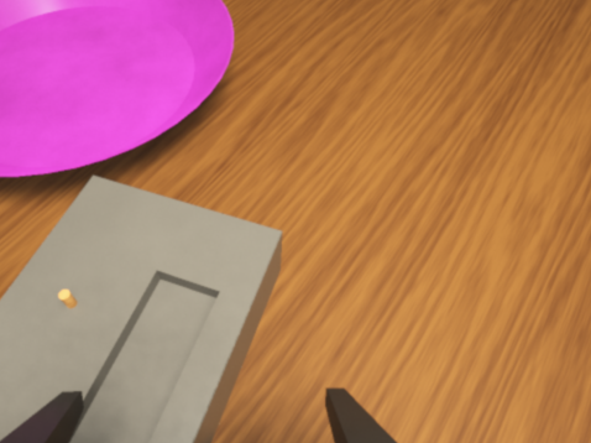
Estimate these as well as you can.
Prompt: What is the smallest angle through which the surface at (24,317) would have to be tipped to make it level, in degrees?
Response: 0

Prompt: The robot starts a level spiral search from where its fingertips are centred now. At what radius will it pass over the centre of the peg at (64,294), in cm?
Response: 8

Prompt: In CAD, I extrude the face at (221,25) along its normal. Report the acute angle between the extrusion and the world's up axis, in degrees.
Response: 43

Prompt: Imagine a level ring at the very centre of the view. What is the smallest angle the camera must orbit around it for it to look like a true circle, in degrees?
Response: 36

